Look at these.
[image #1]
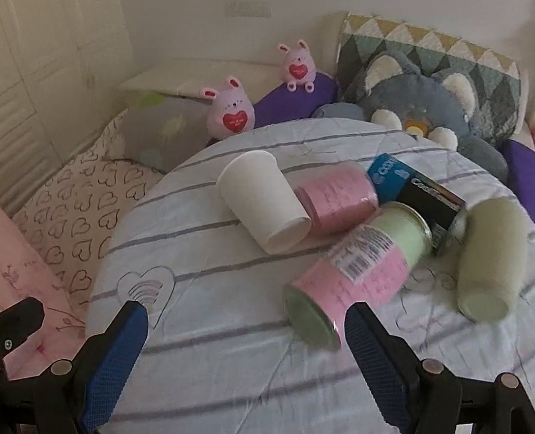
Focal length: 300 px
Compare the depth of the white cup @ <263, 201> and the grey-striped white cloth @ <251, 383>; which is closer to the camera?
the grey-striped white cloth
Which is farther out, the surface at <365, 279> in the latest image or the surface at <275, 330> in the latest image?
the surface at <275, 330> in the latest image
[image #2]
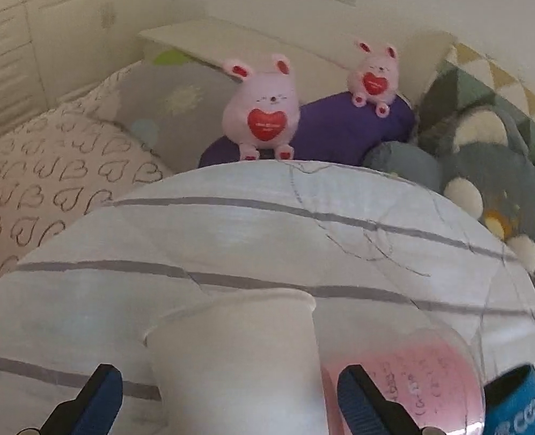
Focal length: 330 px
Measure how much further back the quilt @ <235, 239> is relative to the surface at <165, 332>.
104 millimeters
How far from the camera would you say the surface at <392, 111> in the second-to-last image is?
806 millimeters
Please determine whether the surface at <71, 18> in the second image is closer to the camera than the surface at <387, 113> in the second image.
no
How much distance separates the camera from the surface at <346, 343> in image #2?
172 millimeters
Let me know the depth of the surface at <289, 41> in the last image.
1234 millimeters
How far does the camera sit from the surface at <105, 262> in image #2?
179 millimeters
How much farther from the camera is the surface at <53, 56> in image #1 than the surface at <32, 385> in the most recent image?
1100 millimeters
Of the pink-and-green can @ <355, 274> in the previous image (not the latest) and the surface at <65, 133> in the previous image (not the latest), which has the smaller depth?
the pink-and-green can @ <355, 274> in the previous image (not the latest)
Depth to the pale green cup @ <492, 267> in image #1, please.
206 millimeters
